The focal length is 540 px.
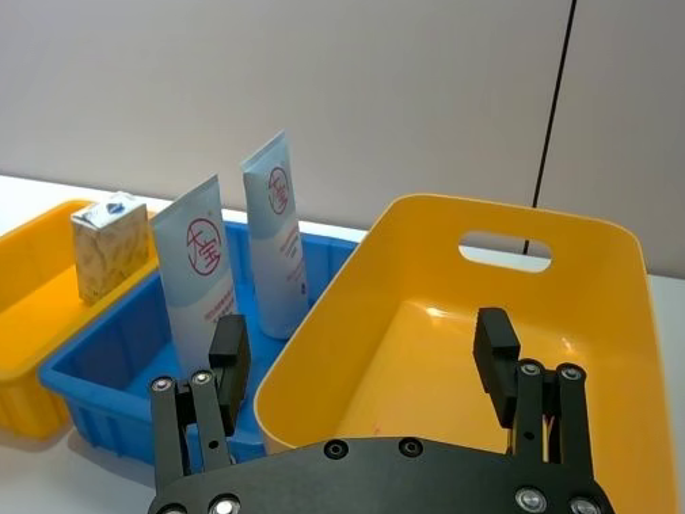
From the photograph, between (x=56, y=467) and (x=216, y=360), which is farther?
(x=56, y=467)

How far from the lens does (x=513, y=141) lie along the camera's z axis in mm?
516

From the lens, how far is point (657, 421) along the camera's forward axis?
24.4 centimetres

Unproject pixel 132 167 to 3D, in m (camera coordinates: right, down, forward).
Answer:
(-0.278, -0.118, 0.704)

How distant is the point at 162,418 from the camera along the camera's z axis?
0.466 feet

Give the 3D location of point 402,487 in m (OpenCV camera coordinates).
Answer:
(0.012, 0.048, 0.110)

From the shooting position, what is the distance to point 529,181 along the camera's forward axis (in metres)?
0.528

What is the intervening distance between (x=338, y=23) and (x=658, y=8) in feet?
0.902

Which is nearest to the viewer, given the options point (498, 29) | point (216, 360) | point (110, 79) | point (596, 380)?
point (216, 360)

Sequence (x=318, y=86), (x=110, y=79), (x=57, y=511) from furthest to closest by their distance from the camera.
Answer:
(x=110, y=79) → (x=318, y=86) → (x=57, y=511)

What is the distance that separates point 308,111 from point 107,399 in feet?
1.223

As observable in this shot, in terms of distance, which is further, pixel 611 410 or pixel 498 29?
pixel 498 29

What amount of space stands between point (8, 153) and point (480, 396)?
0.730m

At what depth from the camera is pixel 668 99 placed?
449mm

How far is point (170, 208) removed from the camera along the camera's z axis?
31.0 centimetres

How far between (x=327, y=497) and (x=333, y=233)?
53.4cm

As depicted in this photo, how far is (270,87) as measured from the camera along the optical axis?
1.909 feet

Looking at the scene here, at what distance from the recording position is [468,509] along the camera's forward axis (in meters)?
0.105

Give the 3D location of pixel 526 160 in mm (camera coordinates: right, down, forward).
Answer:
(179, -94, 520)

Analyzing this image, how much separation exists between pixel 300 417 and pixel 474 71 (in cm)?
36.0

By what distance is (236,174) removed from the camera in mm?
658

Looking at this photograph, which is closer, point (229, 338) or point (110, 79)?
point (229, 338)

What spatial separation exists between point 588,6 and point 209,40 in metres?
0.372
